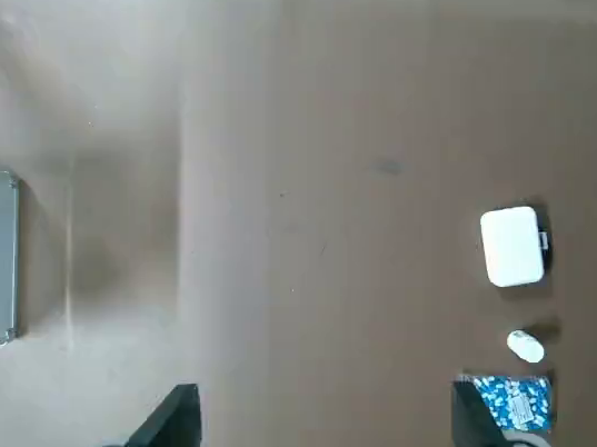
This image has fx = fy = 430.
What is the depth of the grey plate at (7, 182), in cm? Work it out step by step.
True size ≈ 24.3 cm
Edge pixels: (7, 172), (7, 341)
Size in the image = 341 - 172 = 169 px
Distance from the camera = focal length × true size / size in the image = 430 × 24.3 / 169 = 61.8 cm
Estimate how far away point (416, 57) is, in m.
0.625
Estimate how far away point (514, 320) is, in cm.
63.8
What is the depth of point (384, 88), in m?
0.626
